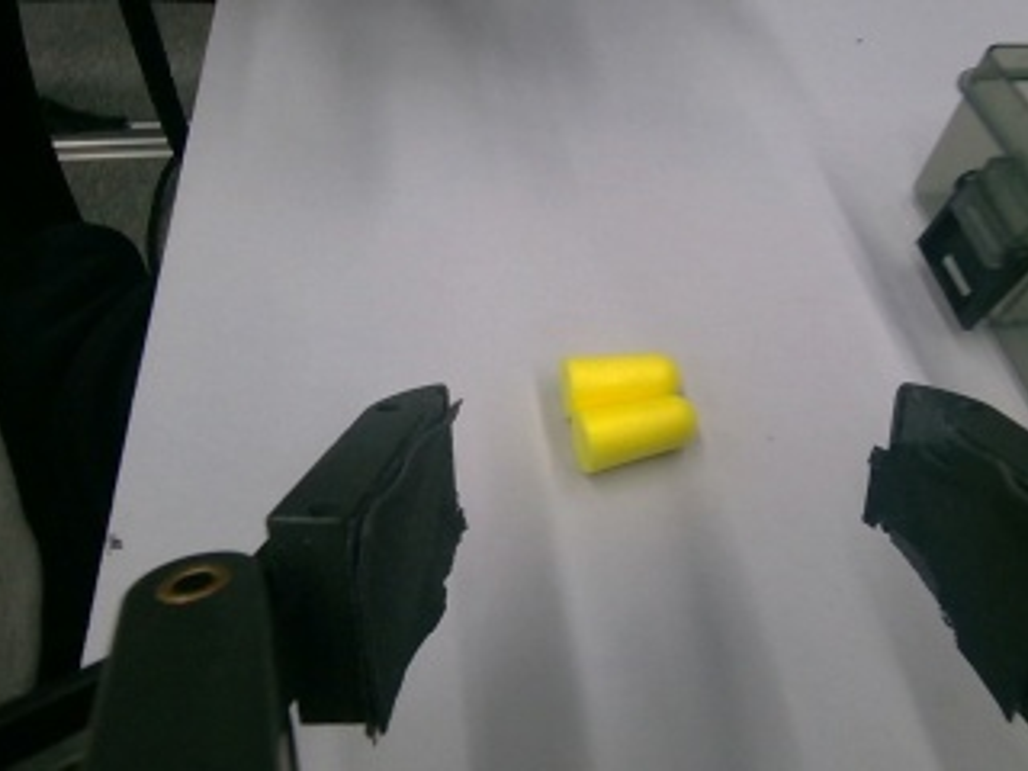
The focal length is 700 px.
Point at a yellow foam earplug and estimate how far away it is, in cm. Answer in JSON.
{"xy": [628, 432], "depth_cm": 13.4}
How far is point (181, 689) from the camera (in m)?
0.05
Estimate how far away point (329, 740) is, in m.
0.10
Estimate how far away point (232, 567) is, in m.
0.06
